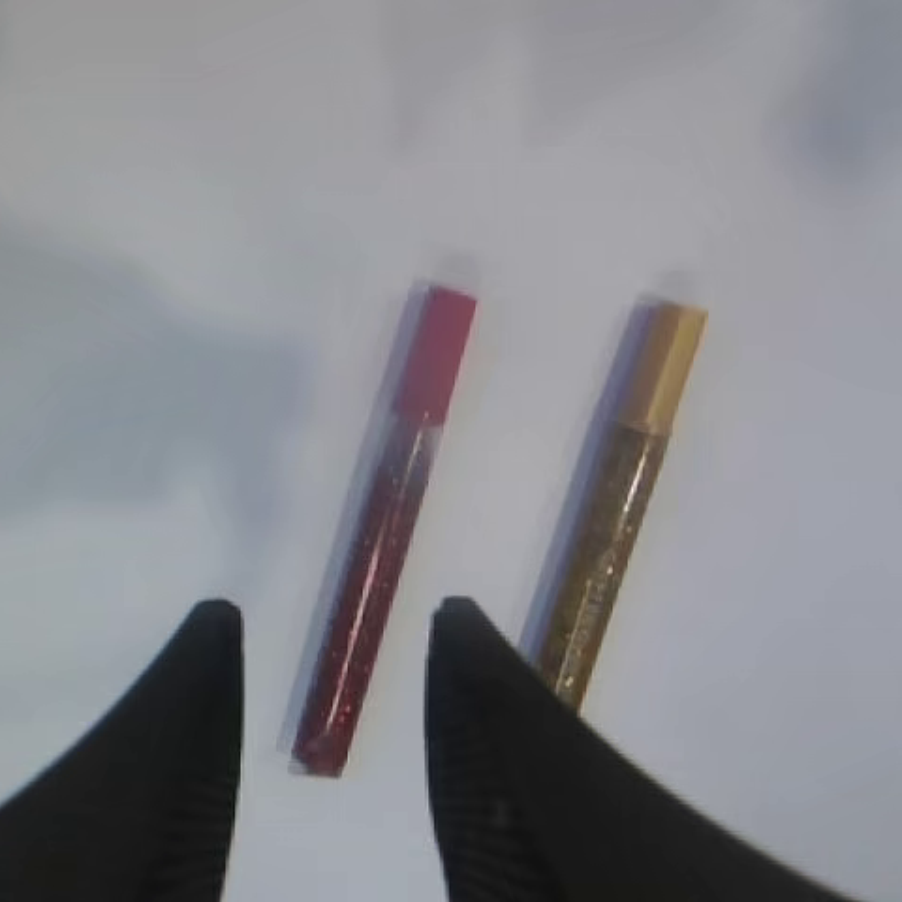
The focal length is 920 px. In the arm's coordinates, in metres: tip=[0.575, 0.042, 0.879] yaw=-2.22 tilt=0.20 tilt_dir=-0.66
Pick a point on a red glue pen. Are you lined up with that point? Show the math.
Red glue pen: at (384, 528)
Where the gripper would land: (329, 471)
Offset right in the image ≈ 0.013 m
Offset up in the image ≈ -0.013 m
Image right, in the arm's axes = (cos(yaw), sin(yaw)) = (cos(-2.22), sin(-2.22)) = (-0.605, -0.797)
Image up, in the arm's axes = (-sin(yaw), cos(yaw)) = (0.797, -0.605)
Move = offset right × image right + offset up × image up = 0.013 × (-0.605, -0.797) + (-0.013) × (0.797, -0.605) = (-0.018, -0.002) m
Target = tip + move = (0.575, 0.042) + (-0.018, -0.002) = (0.557, 0.040) m
Length of the move = √((-0.018)² + (-0.002)²) = 0.018 m
Lined up (within 0.02 m)? 0.018 < 0.02, so yes
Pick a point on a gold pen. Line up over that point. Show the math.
Gold pen: at (619, 497)
Where the gripper would land: (329, 471)
Offset right in the image ≈ 0.069 m
Offset up in the image ≈ -0.004 m
Image right, in the arm's axes = (cos(yaw), sin(yaw)) = (cos(-2.22), sin(-2.22)) = (-0.605, -0.797)
Image up, in the arm's axes = (-sin(yaw), cos(yaw)) = (0.797, -0.605)
Move = offset right × image right + offset up × image up = 0.069 × (-0.605, -0.797) + (-0.004) × (0.797, -0.605) = (-0.045, -0.053) m
Target = tip + move = (0.575, 0.042) + (-0.045, -0.053) = (0.530, -0.011) m
Length of the move = √((-0.045)² + (-0.053)²) = 0.070 m
Lined up before moving (within 0.02 m)? 0.070 ≥ 0.02, so no
